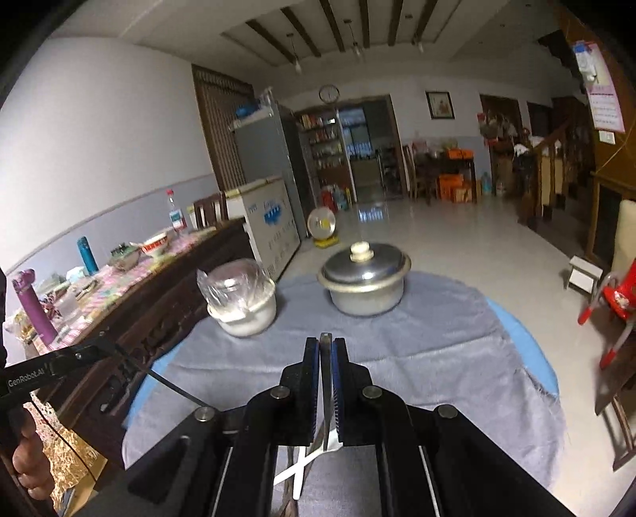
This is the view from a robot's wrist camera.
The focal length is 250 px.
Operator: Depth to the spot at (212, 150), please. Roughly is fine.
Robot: About 2.18 m.
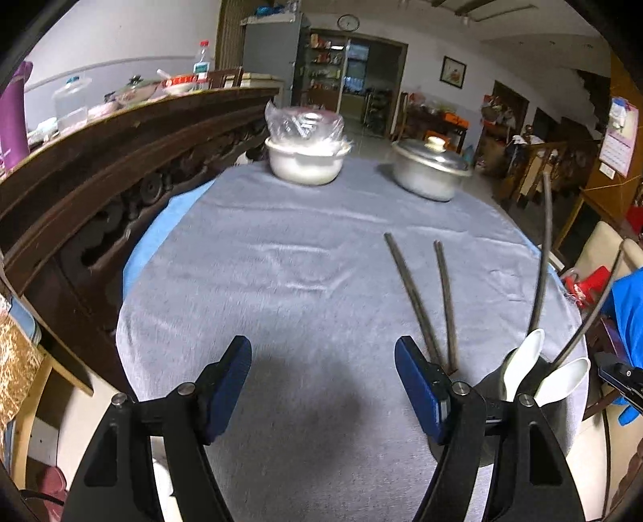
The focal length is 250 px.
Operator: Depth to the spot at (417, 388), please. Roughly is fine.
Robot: About 0.08 m.
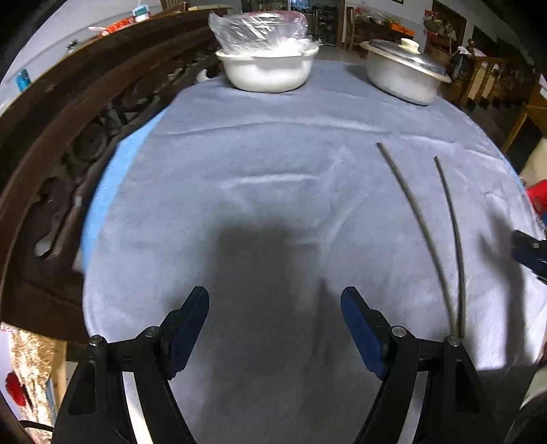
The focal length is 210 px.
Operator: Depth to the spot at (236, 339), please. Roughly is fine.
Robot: About 0.14 m.
